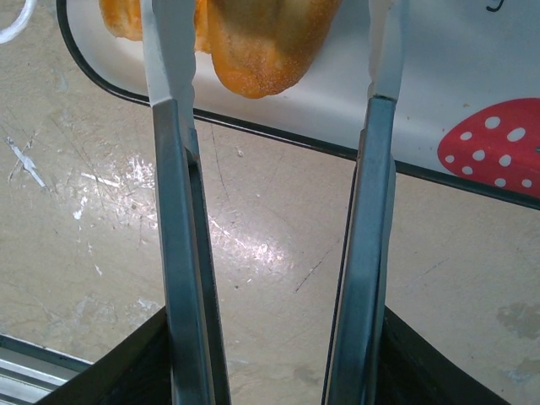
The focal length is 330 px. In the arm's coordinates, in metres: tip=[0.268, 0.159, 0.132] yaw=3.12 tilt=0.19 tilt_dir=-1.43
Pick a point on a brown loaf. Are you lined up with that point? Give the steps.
Brown loaf: at (263, 44)
Where the gripper would land: (281, 193)
Gap right in the image: about -0.007 m
Gap up in the image: about 0.084 m
Image right, in the arm's axes = (cos(yaw), sin(yaw)) = (cos(3.12), sin(3.12)) = (-1.000, 0.022)
Image up, in the arm's axes = (-sin(yaw), cos(yaw)) = (-0.022, -1.000)
Move = gap right * image right + gap up * image up = -0.007 * (-1.000, 0.022) + 0.084 * (-0.022, -1.000) = (0.005, -0.084) m
Goal = tip + move = (0.268, 0.159) + (0.005, -0.084) = (0.273, 0.075) m
Distance to move = sqrt(0.005^2 + (-0.084)^2) = 0.084 m
Lined up (within 0.02 m)? 0.084 >= 0.02, so no
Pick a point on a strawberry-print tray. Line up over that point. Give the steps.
Strawberry-print tray: at (467, 122)
Where the gripper would land: (281, 193)
Gap right in the image: about 0.111 m
Gap up in the image: about 0.045 m
Image right, in the arm's axes = (cos(yaw), sin(yaw)) = (cos(3.12), sin(3.12)) = (-1.000, 0.022)
Image up, in the arm's axes = (-sin(yaw), cos(yaw)) = (-0.022, -1.000)
Move = gap right * image right + gap up * image up = 0.111 * (-1.000, 0.022) + 0.045 * (-0.022, -1.000) = (-0.112, -0.043) m
Goal = tip + move = (0.268, 0.159) + (-0.112, -0.043) = (0.156, 0.116) m
Distance to move = sqrt((-0.112)^2 + (-0.043)^2) = 0.120 m
Lined up before moving (within 0.02 m)? 0.120 >= 0.02, so no
